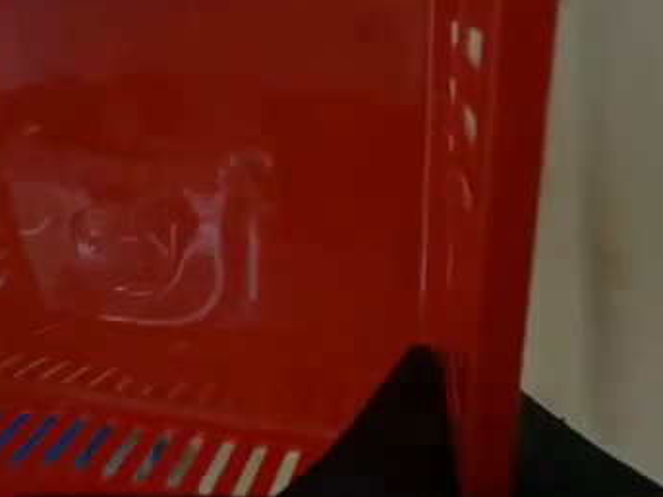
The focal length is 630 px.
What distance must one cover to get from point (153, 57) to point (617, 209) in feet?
0.548

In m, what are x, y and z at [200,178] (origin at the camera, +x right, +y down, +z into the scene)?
(-0.043, -0.023, 0.213)

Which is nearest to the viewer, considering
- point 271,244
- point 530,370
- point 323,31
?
point 323,31

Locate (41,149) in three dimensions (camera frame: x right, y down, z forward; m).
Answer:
(-0.099, -0.034, 0.225)

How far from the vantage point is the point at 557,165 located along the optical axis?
0.739 ft

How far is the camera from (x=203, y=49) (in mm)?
199

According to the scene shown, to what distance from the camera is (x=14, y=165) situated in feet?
0.754

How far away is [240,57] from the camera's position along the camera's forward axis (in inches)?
7.73

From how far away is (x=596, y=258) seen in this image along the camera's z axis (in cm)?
22.5

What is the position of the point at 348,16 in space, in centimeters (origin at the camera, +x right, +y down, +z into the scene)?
(0.6, -6.7, 18.3)

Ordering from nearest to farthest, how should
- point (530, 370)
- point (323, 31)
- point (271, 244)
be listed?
point (323, 31)
point (271, 244)
point (530, 370)

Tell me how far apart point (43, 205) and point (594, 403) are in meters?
0.217

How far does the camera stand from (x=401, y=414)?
0.077m

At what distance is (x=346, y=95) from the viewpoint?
0.625ft

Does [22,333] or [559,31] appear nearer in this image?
[559,31]

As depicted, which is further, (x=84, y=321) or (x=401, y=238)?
(x=84, y=321)

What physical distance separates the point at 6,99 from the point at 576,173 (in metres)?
0.200

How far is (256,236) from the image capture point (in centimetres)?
21.3

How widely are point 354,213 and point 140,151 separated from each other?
0.247 ft

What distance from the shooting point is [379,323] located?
208 mm

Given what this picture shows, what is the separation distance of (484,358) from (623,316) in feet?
0.618

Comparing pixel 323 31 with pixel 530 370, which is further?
pixel 530 370

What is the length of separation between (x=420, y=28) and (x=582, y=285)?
0.114 meters
